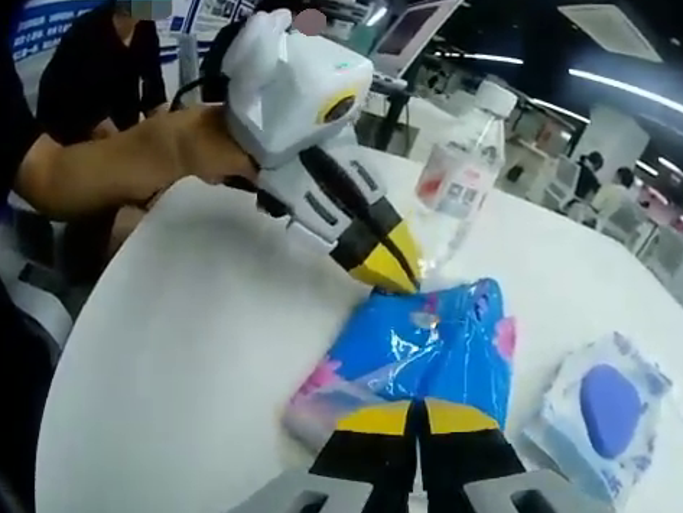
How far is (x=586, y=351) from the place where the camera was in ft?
0.659

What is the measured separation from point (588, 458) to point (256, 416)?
0.199 m

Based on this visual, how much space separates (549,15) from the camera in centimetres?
228.1

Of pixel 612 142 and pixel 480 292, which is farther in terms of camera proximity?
pixel 612 142

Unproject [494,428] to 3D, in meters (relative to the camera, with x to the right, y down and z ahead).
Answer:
(0.044, 0.053, 0.074)

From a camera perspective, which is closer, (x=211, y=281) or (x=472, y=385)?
(x=472, y=385)

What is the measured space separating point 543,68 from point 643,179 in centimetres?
244.3

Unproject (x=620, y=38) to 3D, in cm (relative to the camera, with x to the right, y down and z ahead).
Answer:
(263.4, -239.0, 152.9)

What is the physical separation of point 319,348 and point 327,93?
146mm

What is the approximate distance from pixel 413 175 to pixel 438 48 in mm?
5378

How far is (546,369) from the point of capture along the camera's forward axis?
0.205 metres

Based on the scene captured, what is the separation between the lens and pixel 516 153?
399.4 centimetres

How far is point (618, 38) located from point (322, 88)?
3789 mm

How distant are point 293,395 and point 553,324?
0.879ft

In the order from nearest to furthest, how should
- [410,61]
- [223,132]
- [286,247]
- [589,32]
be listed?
1. [223,132]
2. [286,247]
3. [410,61]
4. [589,32]

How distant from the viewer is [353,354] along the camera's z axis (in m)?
0.156

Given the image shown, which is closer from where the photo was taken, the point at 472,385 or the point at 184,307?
the point at 472,385

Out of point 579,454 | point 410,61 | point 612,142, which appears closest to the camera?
point 579,454

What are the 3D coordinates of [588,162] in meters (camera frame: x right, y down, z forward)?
(2.654, -1.103, 2.467)

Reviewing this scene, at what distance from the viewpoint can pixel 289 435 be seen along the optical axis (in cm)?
13.6

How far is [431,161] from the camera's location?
235mm

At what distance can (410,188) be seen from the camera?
44.7 cm

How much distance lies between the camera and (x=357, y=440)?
0.081 m
